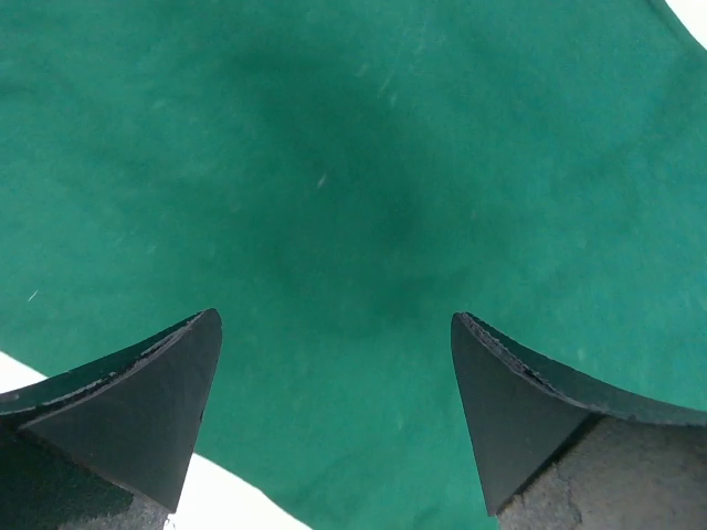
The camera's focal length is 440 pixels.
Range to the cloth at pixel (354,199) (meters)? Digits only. 0.184
